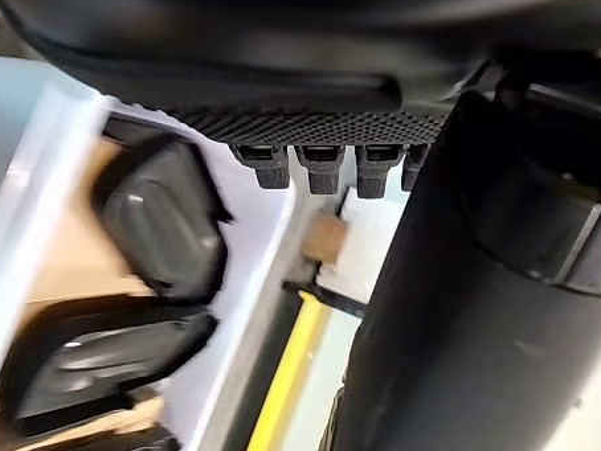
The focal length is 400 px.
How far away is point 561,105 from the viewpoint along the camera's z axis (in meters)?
0.049

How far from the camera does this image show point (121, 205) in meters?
0.444

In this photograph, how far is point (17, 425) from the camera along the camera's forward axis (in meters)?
0.440

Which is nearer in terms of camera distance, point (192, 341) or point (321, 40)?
point (321, 40)

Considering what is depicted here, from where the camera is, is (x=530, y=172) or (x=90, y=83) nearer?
(x=530, y=172)

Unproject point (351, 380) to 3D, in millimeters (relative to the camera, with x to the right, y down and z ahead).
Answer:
(11, 32, 81)

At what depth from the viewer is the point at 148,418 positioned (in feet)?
1.907

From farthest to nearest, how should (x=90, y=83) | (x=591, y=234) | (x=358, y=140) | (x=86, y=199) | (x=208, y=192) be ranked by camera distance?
(x=208, y=192), (x=86, y=199), (x=358, y=140), (x=90, y=83), (x=591, y=234)

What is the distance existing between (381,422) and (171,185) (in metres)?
0.445

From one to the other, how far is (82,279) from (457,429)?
0.475 metres

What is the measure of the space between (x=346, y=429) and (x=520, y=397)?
3.7 cm

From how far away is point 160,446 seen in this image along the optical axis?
1.887 feet

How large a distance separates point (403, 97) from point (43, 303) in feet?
1.556

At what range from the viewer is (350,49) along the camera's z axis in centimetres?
5.4

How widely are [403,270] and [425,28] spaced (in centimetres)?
3.7

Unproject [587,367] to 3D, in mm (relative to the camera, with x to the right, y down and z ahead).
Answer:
(45, 22, 58)

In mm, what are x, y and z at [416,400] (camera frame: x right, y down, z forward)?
(20, 30, 68)

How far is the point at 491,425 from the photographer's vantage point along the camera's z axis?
0.065 m

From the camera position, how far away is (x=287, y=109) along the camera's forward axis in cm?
7.2

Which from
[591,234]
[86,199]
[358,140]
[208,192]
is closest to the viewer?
[591,234]

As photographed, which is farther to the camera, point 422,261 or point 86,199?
point 86,199

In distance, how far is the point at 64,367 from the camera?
1.461 feet
